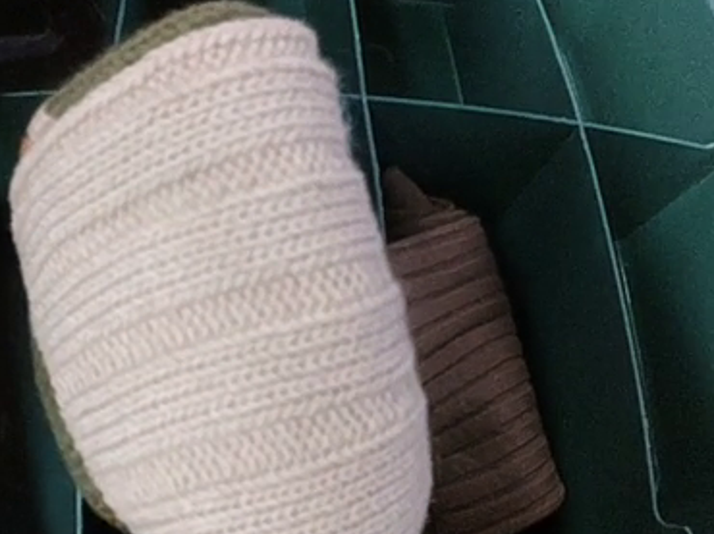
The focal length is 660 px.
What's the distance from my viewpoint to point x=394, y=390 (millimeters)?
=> 66 millimeters
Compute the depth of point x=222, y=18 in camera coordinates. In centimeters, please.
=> 6.3 centimeters
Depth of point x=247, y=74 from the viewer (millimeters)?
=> 64 millimeters
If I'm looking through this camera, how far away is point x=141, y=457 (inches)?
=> 2.4 inches
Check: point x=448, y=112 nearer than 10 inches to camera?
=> yes
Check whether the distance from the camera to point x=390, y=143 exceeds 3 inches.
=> yes
